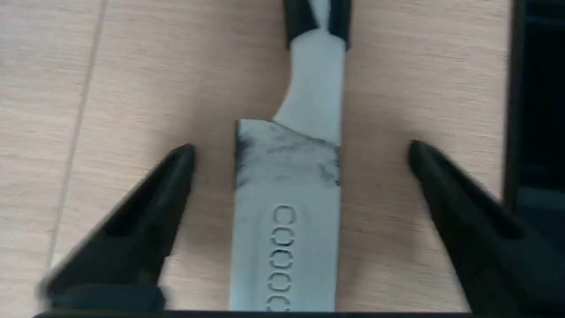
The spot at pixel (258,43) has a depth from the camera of 5.8 inches.
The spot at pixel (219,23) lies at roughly 5.8 inches from the camera.
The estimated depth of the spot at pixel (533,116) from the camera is 5.6 inches.
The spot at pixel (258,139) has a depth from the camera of 5.2 inches.
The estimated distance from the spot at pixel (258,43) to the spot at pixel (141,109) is 2.7 inches.
